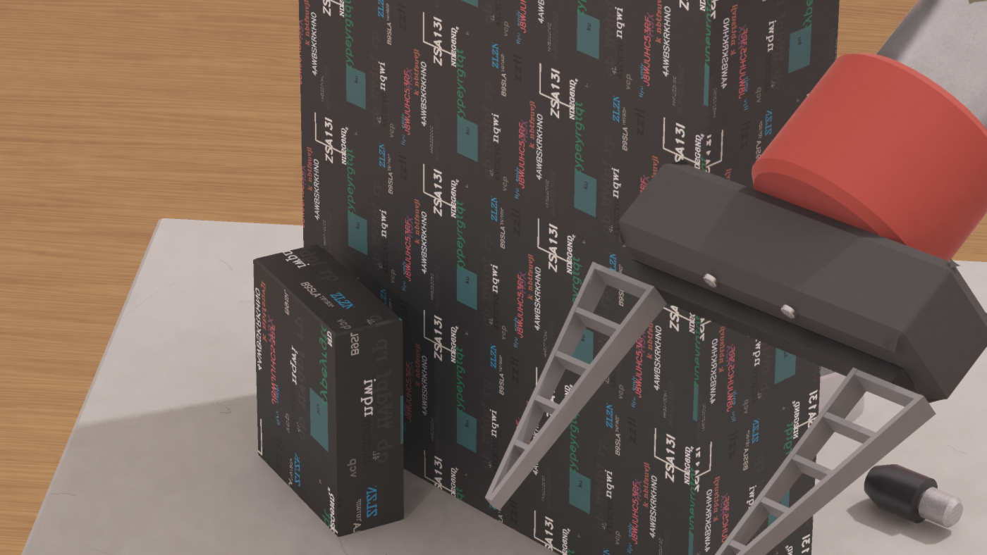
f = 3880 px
Seen from the camera, the spot at column 985, row 353 lies at a depth of one hundred fifty-one centimetres.
From where the picture was taken, the spot at column 924, row 443 is about one hundred forty-four centimetres away.
Straight-line distance, the spot at column 810, row 483 to the plug @ column 911, row 495: five centimetres.
Comparing the spot at column 366, row 516 with the spot at column 858, row 265, the object at greater depth is the spot at column 366, row 516.
